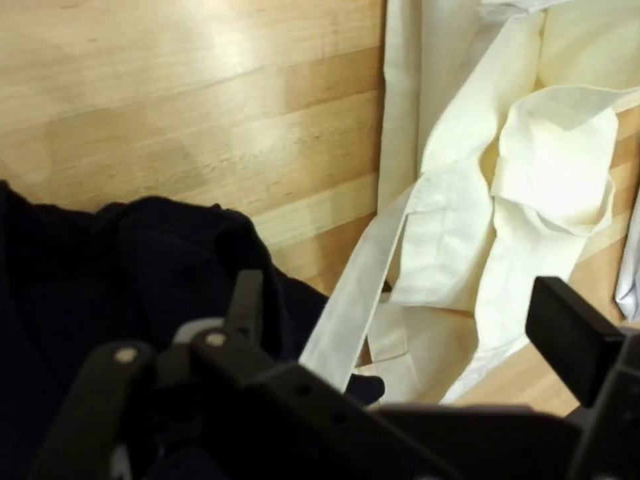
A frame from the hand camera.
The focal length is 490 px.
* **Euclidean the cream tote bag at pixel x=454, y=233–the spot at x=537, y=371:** 273 millimeters
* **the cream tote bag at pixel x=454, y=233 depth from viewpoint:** 290 millimeters
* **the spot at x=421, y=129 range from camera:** 317 millimeters
